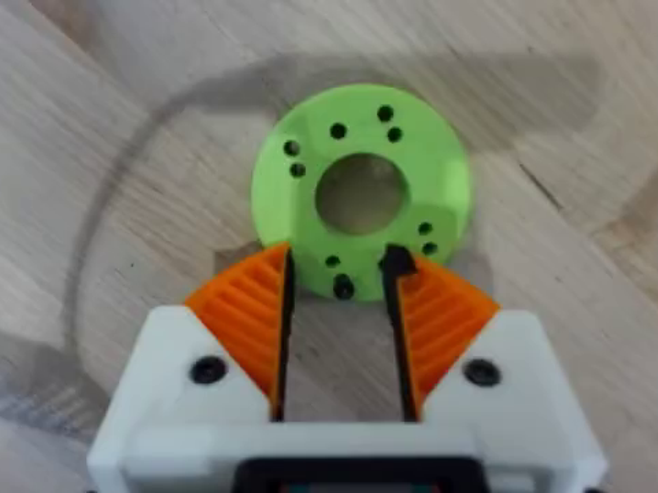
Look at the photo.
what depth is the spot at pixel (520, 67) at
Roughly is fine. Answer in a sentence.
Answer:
Seen from the camera, the spot at pixel (520, 67) lies at a depth of 0.20 meters.
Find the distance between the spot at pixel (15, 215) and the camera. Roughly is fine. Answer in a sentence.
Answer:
The spot at pixel (15, 215) appears at a camera distance of 0.21 meters.
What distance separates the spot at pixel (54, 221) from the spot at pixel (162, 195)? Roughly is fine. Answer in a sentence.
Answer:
The Euclidean distance from the spot at pixel (54, 221) to the spot at pixel (162, 195) measures 0.05 meters.
